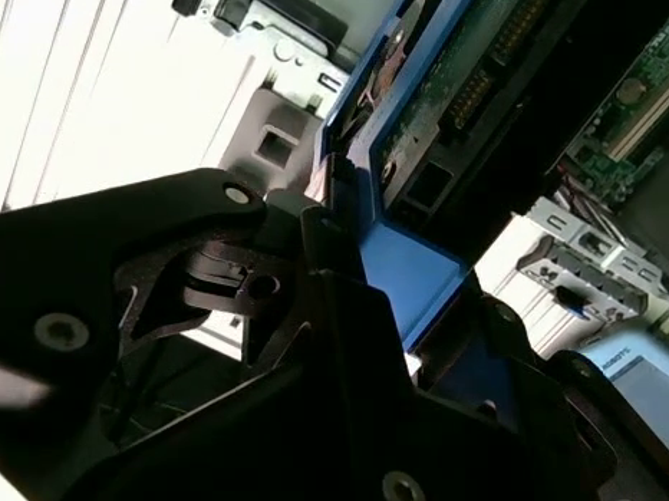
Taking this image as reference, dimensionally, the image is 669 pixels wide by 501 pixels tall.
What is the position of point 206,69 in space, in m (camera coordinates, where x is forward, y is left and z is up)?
(0.456, 0.102, 0.144)

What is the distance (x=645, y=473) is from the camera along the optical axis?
100 millimetres

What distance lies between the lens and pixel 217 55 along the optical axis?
44.9cm

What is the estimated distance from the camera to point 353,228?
13.3 cm

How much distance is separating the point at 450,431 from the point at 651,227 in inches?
16.09

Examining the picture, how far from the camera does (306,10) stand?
11.03 inches

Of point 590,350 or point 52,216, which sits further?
point 590,350

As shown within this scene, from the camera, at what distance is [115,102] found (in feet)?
1.549

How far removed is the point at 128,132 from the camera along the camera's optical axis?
48.5 centimetres

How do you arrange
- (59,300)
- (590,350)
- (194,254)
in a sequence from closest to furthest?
1. (59,300)
2. (194,254)
3. (590,350)

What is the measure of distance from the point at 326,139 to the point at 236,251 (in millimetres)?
121

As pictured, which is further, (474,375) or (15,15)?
(15,15)

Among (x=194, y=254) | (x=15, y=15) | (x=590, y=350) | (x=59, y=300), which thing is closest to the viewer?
(x=59, y=300)

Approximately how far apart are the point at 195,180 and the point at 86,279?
35 millimetres

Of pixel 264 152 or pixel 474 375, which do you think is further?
pixel 264 152

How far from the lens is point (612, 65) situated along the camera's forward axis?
4.44 inches

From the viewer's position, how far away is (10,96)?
47.5 centimetres

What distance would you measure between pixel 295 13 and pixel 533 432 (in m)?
0.246

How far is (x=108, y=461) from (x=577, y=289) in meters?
0.375

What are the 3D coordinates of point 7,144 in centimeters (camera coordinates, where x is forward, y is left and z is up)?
(49.7, 28.3, 9.2)

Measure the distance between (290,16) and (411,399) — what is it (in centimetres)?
23.7

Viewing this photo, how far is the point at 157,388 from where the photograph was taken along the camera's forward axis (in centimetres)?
168.7

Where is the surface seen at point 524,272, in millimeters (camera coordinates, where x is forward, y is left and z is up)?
(389, -131, -15)
